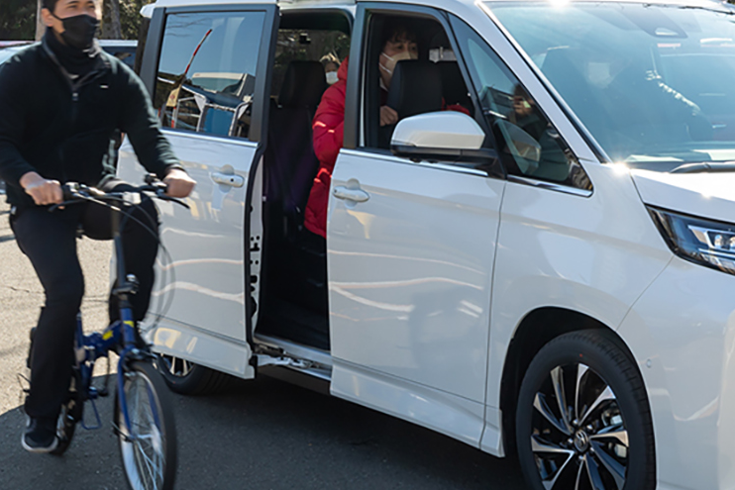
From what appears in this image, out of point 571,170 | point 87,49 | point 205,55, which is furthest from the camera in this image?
point 205,55

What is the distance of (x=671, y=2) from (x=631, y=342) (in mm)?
1939

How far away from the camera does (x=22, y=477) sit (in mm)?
5550

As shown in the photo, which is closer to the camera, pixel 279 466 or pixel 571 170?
pixel 571 170

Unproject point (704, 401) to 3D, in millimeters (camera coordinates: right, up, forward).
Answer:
(990, -462, 4037)

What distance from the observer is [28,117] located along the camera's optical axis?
533cm

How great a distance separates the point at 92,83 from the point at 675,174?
91.6 inches

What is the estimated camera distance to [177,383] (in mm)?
6978

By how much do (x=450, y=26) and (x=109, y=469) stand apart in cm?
220

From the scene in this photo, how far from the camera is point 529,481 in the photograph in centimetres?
480

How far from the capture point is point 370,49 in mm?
5680

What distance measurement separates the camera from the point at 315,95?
21.8 ft

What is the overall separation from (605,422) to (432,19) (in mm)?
1810

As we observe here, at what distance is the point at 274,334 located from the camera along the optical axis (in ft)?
20.3

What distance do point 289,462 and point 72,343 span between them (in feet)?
3.24

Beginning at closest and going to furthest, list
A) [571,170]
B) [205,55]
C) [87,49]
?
[571,170] → [87,49] → [205,55]

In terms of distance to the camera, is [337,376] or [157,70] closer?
[337,376]

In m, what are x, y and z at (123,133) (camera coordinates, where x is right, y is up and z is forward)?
(-1.02, 0.47, 5.96)

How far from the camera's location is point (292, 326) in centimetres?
626

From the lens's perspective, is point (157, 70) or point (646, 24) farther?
point (157, 70)

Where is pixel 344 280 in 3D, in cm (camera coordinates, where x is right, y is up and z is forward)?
(-9, -14, 555)

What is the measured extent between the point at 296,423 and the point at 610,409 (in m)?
2.26

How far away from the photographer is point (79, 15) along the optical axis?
528 cm
